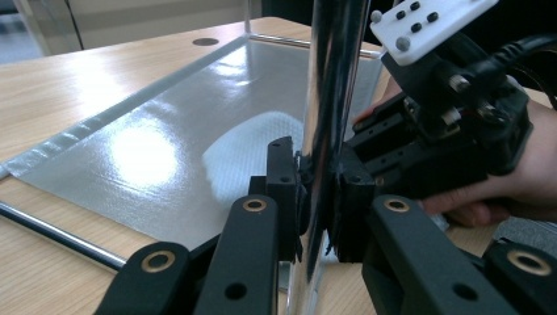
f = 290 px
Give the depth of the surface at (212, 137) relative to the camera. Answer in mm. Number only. 289
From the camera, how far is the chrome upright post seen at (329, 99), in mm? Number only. 74
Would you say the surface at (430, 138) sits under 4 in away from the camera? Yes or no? No.
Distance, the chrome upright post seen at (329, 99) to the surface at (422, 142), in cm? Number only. 9.8
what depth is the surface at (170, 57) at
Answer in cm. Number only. 46.9
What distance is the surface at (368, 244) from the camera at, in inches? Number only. 3.1
